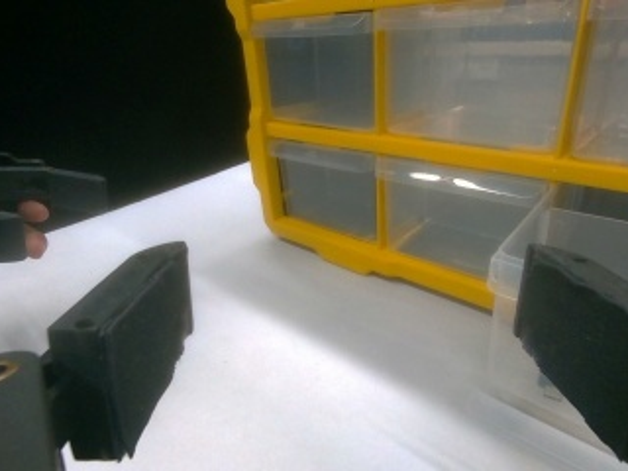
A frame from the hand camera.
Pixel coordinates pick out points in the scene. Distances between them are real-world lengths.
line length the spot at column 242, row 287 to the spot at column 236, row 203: 19 centimeters
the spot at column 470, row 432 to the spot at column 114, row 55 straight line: 55 centimeters
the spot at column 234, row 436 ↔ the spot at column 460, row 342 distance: 15 centimeters
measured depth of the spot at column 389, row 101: 30 centimeters
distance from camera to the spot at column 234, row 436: 23 centimeters
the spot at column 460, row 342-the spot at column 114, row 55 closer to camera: The spot at column 460, row 342
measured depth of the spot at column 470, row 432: 22 centimeters
